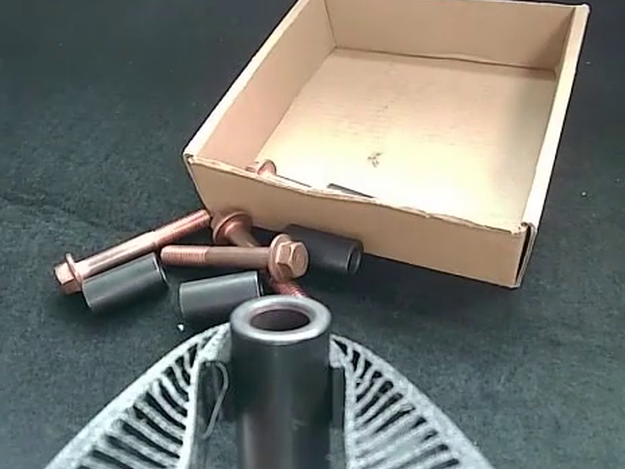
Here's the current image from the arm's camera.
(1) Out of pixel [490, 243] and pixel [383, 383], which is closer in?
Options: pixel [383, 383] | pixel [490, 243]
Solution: pixel [383, 383]
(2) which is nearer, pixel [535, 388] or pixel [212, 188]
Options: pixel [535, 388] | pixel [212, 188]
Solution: pixel [535, 388]
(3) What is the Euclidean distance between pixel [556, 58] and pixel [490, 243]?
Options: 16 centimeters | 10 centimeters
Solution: 16 centimeters
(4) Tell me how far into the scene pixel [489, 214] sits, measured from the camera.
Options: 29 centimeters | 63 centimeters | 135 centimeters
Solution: 29 centimeters
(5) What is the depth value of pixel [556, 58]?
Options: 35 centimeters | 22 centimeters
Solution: 35 centimeters
